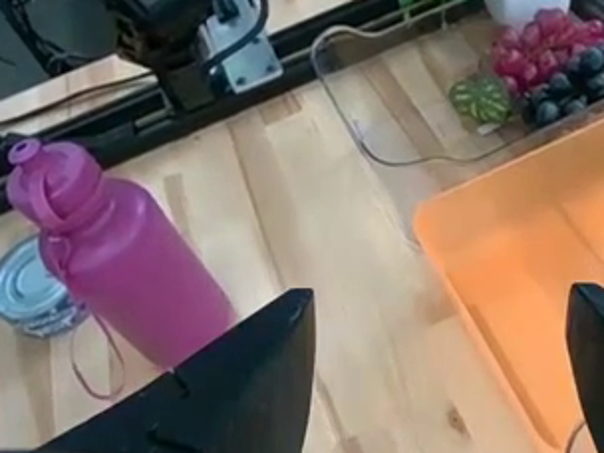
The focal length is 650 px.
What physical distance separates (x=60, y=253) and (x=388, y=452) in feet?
0.742

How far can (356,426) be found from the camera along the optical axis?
0.415m

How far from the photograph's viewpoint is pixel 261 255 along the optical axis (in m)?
0.524

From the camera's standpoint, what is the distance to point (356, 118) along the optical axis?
0.587 metres

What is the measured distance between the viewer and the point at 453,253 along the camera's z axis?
18.08 inches

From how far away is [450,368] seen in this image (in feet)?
1.369

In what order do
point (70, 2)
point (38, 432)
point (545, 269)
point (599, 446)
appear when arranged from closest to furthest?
point (599, 446), point (545, 269), point (38, 432), point (70, 2)

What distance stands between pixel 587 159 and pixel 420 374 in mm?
190

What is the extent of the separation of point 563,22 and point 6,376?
1.702ft

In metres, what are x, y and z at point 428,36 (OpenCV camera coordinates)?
(0.126, -0.188, 0.626)

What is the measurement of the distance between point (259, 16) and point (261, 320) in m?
0.615

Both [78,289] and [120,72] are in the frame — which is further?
[120,72]

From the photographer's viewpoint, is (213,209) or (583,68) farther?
(213,209)

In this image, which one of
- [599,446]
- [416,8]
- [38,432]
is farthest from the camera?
[416,8]

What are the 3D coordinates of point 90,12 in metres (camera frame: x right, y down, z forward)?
(-0.754, -0.776, 2.443)

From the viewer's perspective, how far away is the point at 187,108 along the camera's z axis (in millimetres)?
627

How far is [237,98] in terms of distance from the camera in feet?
2.075

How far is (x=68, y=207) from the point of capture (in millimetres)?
366

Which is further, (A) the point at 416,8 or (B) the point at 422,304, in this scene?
(A) the point at 416,8

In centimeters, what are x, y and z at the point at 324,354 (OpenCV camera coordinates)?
(1.7, 8.9, 45.3)

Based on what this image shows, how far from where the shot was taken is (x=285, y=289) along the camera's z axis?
0.498m

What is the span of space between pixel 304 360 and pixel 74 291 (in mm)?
330

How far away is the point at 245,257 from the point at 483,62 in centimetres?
25.8
